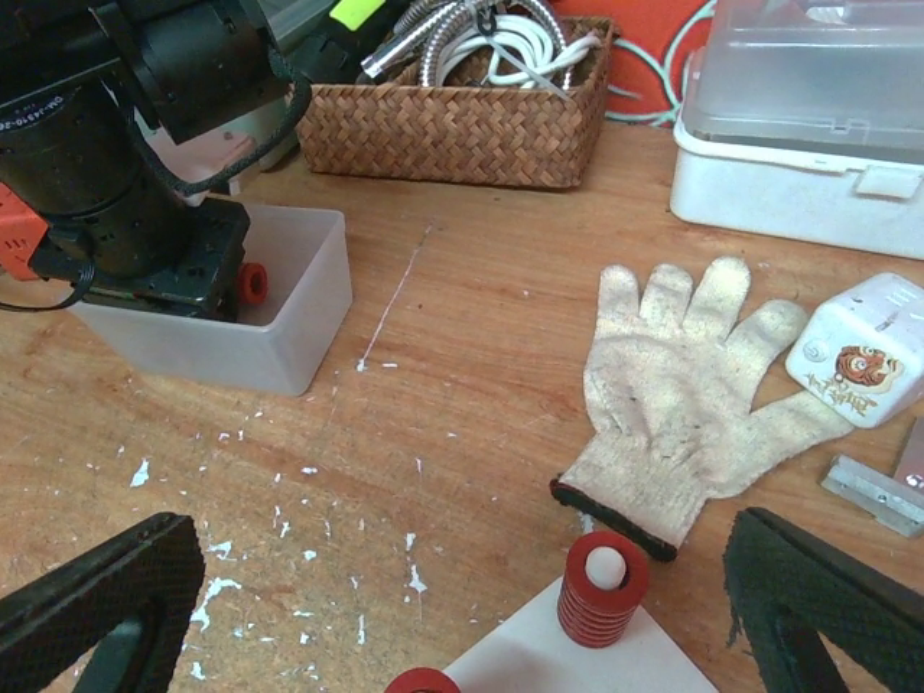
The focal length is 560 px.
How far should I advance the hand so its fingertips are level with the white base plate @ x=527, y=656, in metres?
About 0.079 metres.
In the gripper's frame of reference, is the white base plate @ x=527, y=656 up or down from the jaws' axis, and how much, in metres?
You'd move 0.149 metres down.
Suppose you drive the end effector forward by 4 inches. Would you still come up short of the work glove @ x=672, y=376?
Yes.
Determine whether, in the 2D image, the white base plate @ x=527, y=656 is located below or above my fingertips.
The white base plate @ x=527, y=656 appears below the fingertips in the 2D image.
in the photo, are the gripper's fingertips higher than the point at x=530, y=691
Yes.
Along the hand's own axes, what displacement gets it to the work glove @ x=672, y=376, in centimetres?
Go 12.3 centimetres to the right, 9.5 centimetres down and 22.1 centimetres forward.
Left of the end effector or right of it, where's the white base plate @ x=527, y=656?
Right, no doubt.
